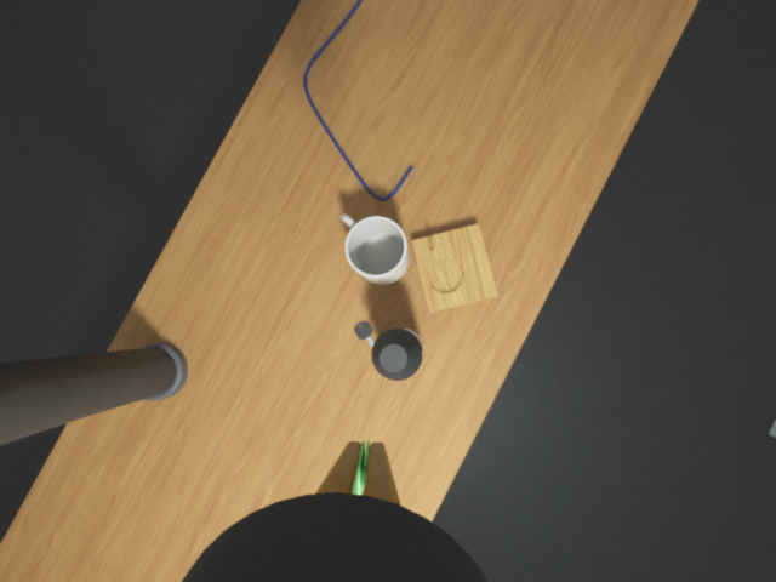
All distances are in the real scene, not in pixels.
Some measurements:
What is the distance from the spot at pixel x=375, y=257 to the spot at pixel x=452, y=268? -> 0.122 metres
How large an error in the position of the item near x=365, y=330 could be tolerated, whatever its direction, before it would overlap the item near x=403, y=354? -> 0.010 metres
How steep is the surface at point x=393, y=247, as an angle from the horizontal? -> 1°
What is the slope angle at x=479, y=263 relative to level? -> 0°
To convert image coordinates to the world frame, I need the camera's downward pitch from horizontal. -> 83°
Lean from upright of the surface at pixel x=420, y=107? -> 90°
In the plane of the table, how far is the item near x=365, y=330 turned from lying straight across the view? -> 57°
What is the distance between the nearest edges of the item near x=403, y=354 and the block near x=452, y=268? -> 0.036 metres
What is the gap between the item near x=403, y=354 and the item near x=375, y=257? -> 0.070 metres
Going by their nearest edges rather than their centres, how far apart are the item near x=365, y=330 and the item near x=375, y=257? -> 0.061 metres
